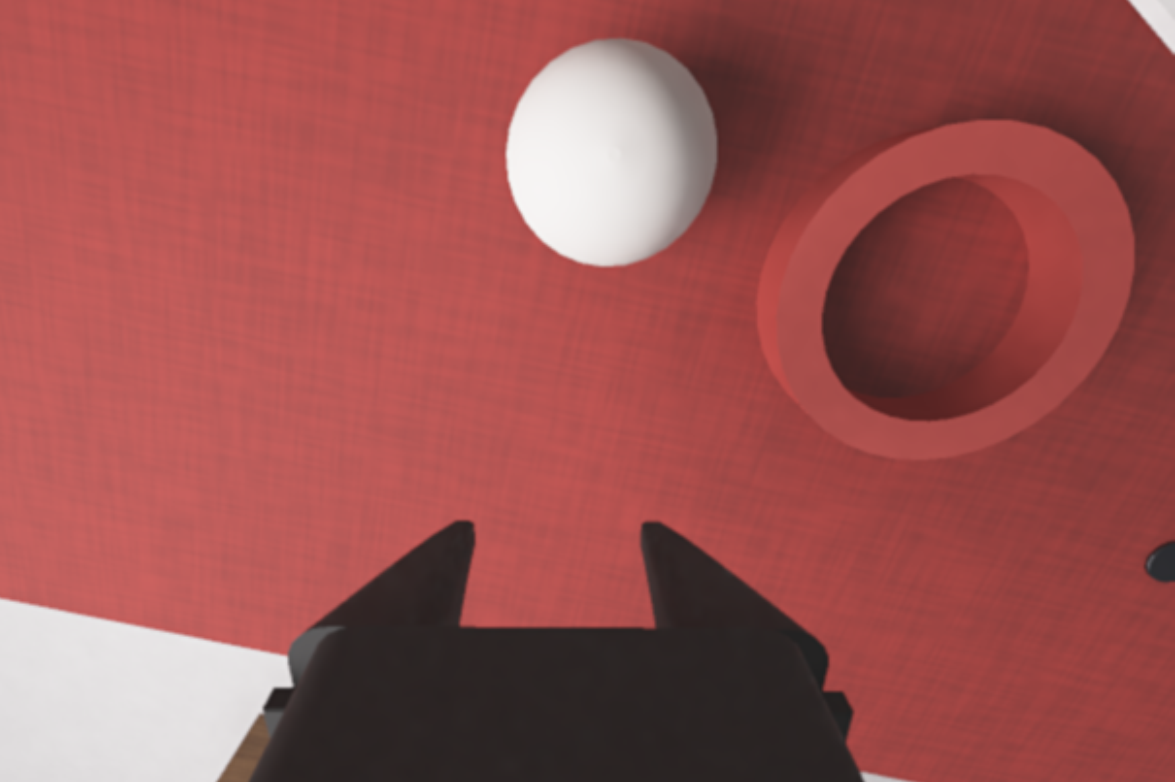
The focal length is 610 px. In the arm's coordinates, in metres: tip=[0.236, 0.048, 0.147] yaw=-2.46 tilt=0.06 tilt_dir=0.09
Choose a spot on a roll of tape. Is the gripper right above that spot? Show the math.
Roll of tape: at (1047, 321)
Going straight down, the gripper lands at: (565, 448)
Offset right in the picture ≈ 0.156 m
Offset up in the picture ≈ 0.056 m
Picture right, in the arm's axes = (cos(yaw), sin(yaw)) = (cos(-2.46), sin(-2.46)) = (-0.777, -0.630)
Picture up, in the arm's axes = (-sin(yaw), cos(yaw)) = (0.630, -0.777)
Move = offset right × picture right + offset up × picture up = 0.156 × (-0.777, -0.630) + 0.056 × (0.630, -0.777) = (-0.086, -0.142) m
Target = tip + move = (0.236, 0.048) + (-0.086, -0.142) = (0.150, -0.094) m
Length of the move = √((-0.086)² + (-0.142)²) = 0.166 m
Lined up (within 0.02 m)? 0.166 ≥ 0.02, so no
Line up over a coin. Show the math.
Coin: at (1162, 563)
Going straight down, the gripper lands at: (565, 448)
Offset right in the picture ≈ 0.236 m
Offset up in the picture ≈ -0.042 m
Picture right, in the arm's axes = (cos(yaw), sin(yaw)) = (cos(-2.46), sin(-2.46)) = (-0.777, -0.630)
Picture up, in the arm's axes = (-sin(yaw), cos(yaw)) = (0.630, -0.777)
Move = offset right × picture right + offset up × picture up = 0.236 × (-0.777, -0.630) + (-0.042) × (0.630, -0.777) = (-0.210, -0.116) m
Target = tip + move = (0.236, 0.048) + (-0.210, -0.116) = (0.026, -0.068) m
Length of the move = √((-0.210)² + (-0.116)²) = 0.240 m
Lined up before the move (within 0.02 m)? 0.240 ≥ 0.02, so no
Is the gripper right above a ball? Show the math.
Ball: at (612, 152)
Going straight down, the gripper lands at: (565, 448)
Offset right in the picture ≈ 0.013 m
Offset up in the picture ≈ 0.103 m
Picture right, in the arm's axes = (cos(yaw), sin(yaw)) = (cos(-2.46), sin(-2.46)) = (-0.777, -0.630)
Picture up, in the arm's axes = (-sin(yaw), cos(yaw)) = (0.630, -0.777)
Move = offset right × picture right + offset up × picture up = 0.013 × (-0.777, -0.630) + 0.103 × (0.630, -0.777) = (0.055, -0.088) m
Target = tip + move = (0.236, 0.048) + (0.055, -0.088) = (0.291, -0.040) m
Length of the move = √(0.055² + (-0.088)²) = 0.104 m
Lined up (within 0.02 m)? 0.104 ≥ 0.02, so no
